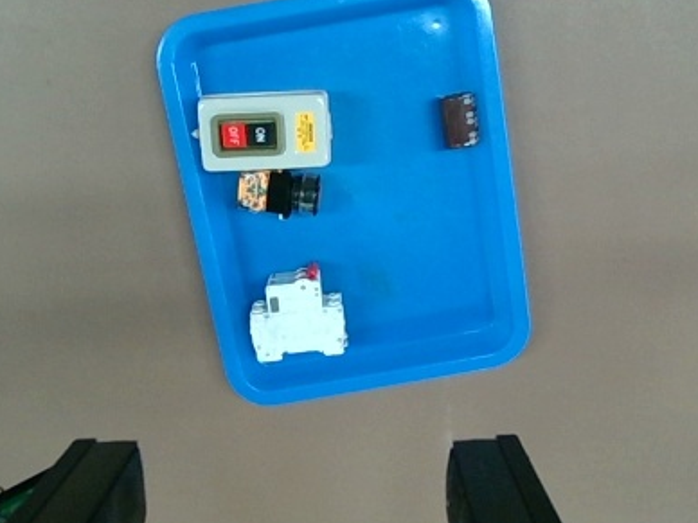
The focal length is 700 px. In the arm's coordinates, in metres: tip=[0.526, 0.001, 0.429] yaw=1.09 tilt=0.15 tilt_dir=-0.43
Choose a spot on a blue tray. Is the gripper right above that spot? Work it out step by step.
Blue tray: pixel (412, 236)
Where the gripper would land: (323, 166)
Offset right in the picture: about 0.075 m
Offset up in the picture: about -0.061 m
Picture right, in the arm's axes = (cos(yaw), sin(yaw)) = (cos(1.09), sin(1.09)) = (0.462, 0.887)
Picture up, in the arm's axes = (-sin(yaw), cos(yaw)) = (-0.887, 0.462)
Move = offset right * picture right + offset up * picture up = 0.075 * (0.462, 0.887) + (-0.061) * (-0.887, 0.462) = (0.089, 0.038) m
Target = tip + move = (0.526, 0.001) + (0.089, 0.038) = (0.615, 0.039) m
Length of the move = sqrt(0.089^2 + 0.038^2) = 0.097 m
Lined up (within 0.02 m)? 0.097 >= 0.02, so no
